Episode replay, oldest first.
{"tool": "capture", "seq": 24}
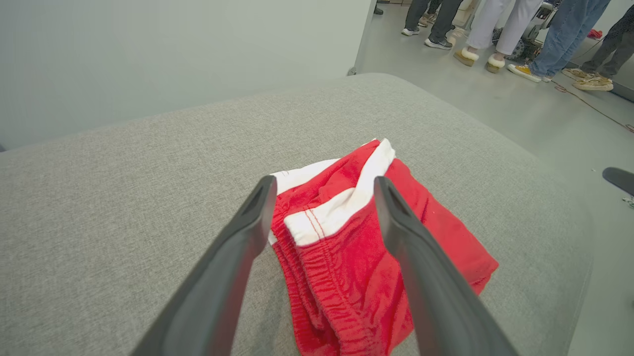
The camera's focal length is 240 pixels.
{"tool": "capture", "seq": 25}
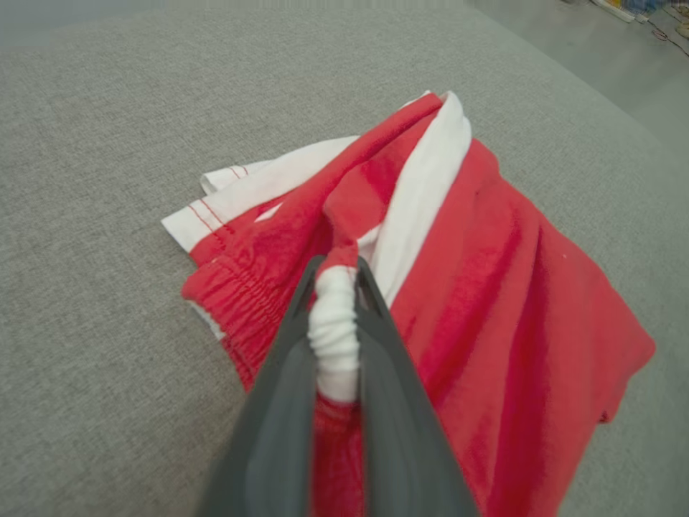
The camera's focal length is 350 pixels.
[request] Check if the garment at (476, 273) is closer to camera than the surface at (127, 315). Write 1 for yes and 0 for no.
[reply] 0
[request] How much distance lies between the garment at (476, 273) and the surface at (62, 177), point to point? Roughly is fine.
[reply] 6 inches.
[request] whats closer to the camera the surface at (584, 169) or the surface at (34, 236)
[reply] The surface at (34, 236).
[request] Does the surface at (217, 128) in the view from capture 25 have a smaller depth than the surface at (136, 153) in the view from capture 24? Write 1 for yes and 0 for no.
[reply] 1
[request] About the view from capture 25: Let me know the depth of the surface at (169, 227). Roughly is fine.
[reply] 5 inches.
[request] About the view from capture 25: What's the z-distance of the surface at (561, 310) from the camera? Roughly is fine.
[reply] 5 inches.
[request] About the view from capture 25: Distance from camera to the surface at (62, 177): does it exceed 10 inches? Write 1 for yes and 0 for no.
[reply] 0
